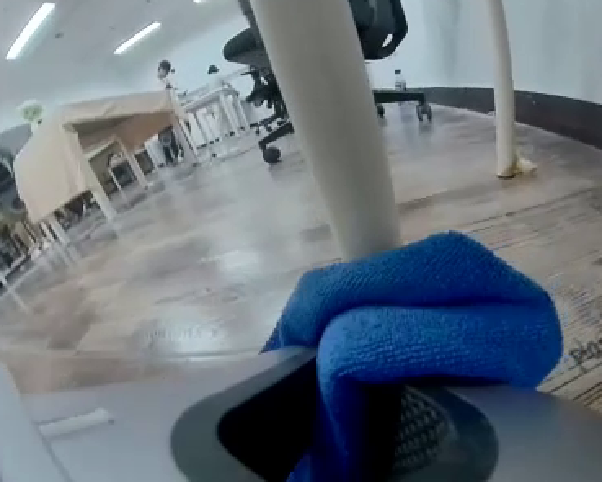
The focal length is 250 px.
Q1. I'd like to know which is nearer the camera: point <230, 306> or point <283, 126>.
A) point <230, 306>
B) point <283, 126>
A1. A) point <230, 306>

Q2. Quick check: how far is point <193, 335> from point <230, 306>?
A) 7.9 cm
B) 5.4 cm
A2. B) 5.4 cm

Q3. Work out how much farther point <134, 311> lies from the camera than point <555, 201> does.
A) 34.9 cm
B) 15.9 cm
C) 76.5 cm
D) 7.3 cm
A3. B) 15.9 cm

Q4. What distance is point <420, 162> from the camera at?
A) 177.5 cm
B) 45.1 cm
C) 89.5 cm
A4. B) 45.1 cm

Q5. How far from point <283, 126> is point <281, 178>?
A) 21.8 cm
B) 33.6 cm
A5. B) 33.6 cm

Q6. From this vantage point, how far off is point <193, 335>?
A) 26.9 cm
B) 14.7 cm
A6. A) 26.9 cm

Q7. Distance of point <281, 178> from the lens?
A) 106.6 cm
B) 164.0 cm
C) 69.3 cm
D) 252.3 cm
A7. C) 69.3 cm

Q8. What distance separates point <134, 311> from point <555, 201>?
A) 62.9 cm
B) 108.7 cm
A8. A) 62.9 cm

